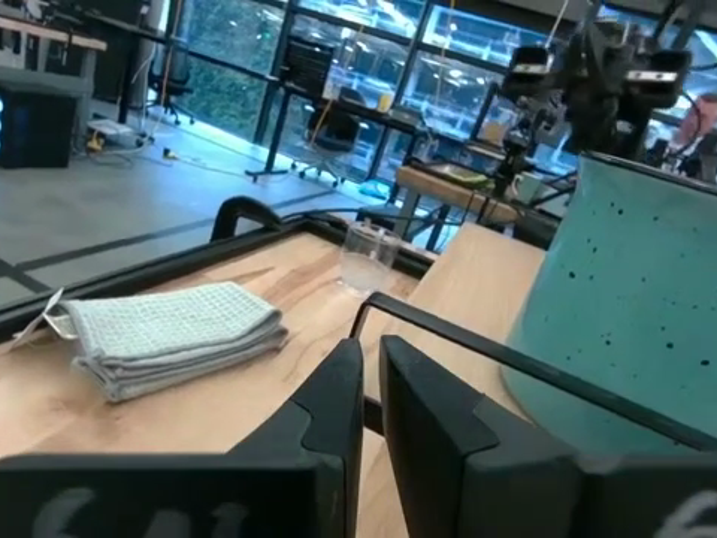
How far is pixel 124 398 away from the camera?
0.323 meters

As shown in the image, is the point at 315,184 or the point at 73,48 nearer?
the point at 73,48

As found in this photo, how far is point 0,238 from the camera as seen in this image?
212.8cm

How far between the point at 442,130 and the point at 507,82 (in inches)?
151.51

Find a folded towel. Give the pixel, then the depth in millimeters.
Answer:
[171, 336], 377 millimeters

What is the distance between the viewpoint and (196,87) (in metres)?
4.962

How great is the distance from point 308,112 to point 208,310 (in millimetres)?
4509

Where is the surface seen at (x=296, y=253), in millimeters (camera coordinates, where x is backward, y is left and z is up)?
(-714, 93, 23)

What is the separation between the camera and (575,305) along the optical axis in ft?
0.636

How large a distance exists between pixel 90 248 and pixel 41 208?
52.3cm

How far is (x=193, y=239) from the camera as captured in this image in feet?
9.380

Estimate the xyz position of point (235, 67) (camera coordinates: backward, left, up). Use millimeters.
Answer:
(-4664, 1211, 1967)

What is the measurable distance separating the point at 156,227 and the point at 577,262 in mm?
2950

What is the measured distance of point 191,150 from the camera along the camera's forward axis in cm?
468.9

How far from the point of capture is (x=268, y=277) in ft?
1.986

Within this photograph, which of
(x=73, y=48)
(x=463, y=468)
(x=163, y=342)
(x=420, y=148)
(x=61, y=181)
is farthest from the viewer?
(x=420, y=148)

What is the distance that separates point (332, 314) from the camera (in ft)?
1.858

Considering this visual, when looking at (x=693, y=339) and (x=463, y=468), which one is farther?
(x=693, y=339)
